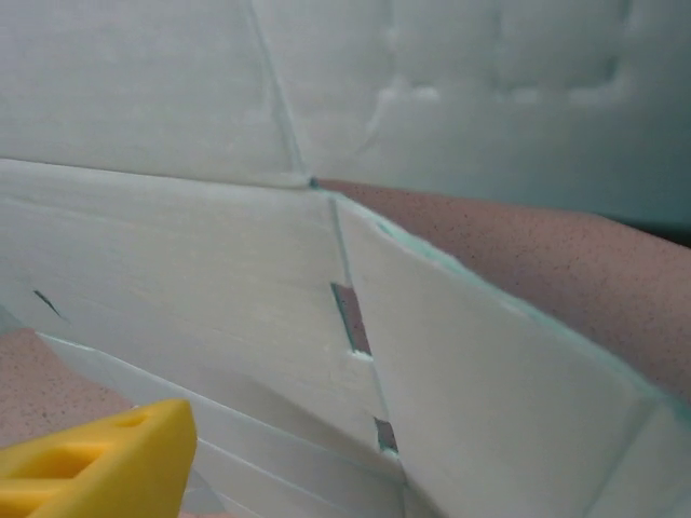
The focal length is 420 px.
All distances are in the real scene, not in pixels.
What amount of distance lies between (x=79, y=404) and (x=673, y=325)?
58.7 cm

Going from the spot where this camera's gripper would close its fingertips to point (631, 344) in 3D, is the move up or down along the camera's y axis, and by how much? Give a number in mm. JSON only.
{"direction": "down", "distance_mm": 43}

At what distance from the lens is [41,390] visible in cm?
42.6

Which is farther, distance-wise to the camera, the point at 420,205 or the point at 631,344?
the point at 420,205

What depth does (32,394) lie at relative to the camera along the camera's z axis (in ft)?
1.39

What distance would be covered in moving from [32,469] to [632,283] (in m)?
0.53

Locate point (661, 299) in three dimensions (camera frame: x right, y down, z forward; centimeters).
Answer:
(32.6, 3.8, 43.4)

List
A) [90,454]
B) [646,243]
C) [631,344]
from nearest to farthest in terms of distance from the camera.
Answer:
[90,454] < [631,344] < [646,243]

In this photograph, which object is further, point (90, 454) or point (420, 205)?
point (420, 205)

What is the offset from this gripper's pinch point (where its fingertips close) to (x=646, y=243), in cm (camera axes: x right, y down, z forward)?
(35.3, -5.8, 40.3)

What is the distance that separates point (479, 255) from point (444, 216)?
0.09 m

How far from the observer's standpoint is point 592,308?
0.43m

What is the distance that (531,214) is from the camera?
1.822 ft

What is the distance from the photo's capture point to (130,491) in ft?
0.22

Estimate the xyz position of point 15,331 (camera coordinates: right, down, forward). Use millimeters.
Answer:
(-388, 80, 489)

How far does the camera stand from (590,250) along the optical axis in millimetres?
497

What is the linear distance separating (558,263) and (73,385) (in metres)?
0.54

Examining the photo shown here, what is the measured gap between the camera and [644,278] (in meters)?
0.46

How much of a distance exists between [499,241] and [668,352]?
20.6 centimetres

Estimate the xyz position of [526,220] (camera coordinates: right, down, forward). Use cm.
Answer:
(23.3, -5.6, 54.8)

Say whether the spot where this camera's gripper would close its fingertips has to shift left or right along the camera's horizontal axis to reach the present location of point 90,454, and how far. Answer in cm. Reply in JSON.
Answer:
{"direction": "left", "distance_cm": 4.5}

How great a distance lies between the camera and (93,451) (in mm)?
70

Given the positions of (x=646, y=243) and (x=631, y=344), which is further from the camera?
(x=646, y=243)

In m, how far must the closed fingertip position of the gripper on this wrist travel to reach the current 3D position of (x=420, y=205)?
0.52

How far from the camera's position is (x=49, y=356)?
0.46m

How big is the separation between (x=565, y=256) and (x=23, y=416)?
0.60 m

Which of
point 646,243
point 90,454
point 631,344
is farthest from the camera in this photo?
point 646,243
